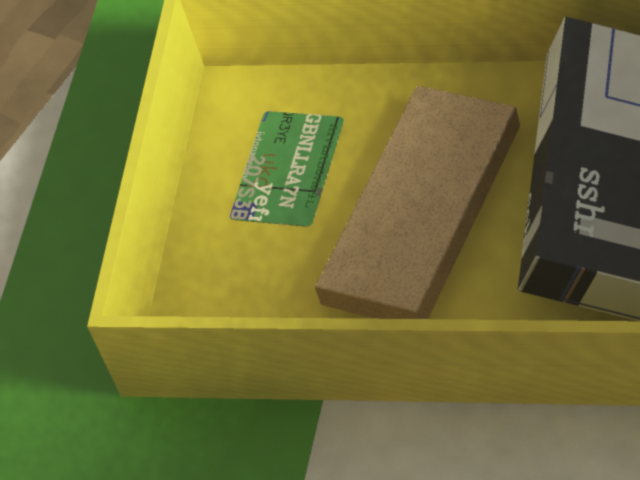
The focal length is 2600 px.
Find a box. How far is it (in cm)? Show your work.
Position in the image: (418, 206)
Edges: (368, 180), (469, 231)
Apparent span = sqrt((469 - 368)**2 + (231 - 180)**2) = 113 px
Actual span ~ 7.0 cm
Distance from the camera = focal length * actual span / apparent span = 2600 * 7.0 / 113 = 161.1 cm
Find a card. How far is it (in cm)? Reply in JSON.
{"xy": [287, 168], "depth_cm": 162.8}
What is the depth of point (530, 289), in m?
1.489
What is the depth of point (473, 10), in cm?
160.9
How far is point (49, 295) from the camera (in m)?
1.612
